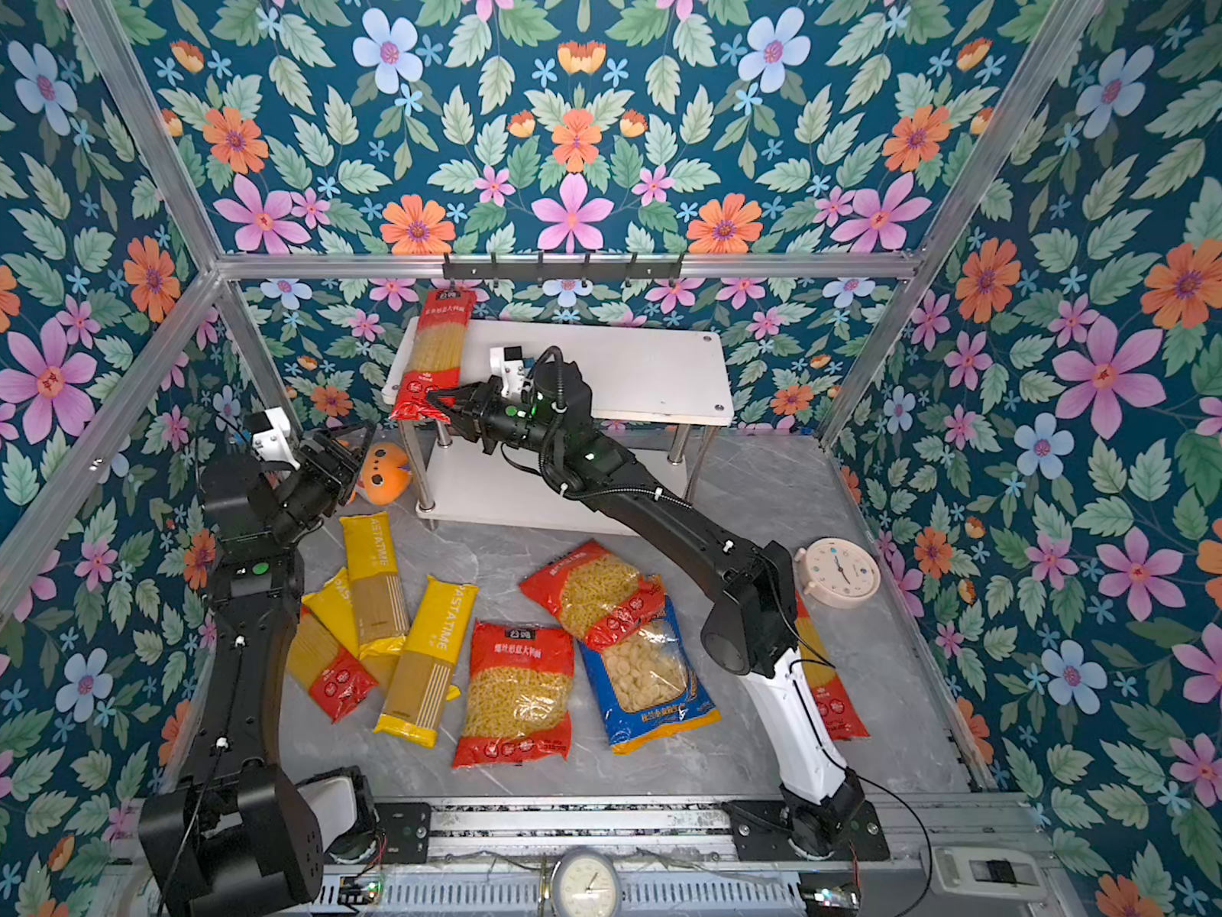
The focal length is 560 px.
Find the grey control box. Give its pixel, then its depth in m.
(950, 870), 0.699 m
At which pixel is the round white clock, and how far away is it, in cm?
(837, 572), 98.3 cm
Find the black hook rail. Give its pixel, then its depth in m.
(493, 270), 0.942 m
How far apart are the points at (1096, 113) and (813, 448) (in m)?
0.667
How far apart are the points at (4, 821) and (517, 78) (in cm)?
107.1
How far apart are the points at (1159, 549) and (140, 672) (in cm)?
129.3
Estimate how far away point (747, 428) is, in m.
1.258
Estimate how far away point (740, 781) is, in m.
0.802
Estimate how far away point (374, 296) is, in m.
1.011
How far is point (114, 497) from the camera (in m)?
0.766
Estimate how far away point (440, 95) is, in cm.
76.3
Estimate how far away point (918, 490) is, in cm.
99.4
